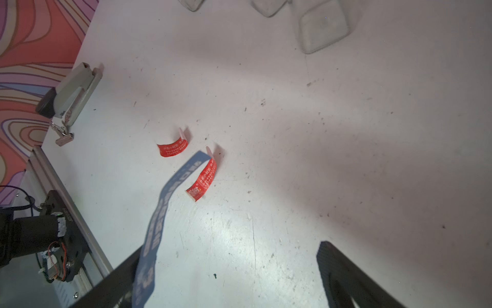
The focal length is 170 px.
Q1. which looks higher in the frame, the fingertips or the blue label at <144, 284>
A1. the fingertips

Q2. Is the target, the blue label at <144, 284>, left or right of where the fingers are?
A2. left

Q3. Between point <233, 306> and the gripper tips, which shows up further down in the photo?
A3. point <233, 306>

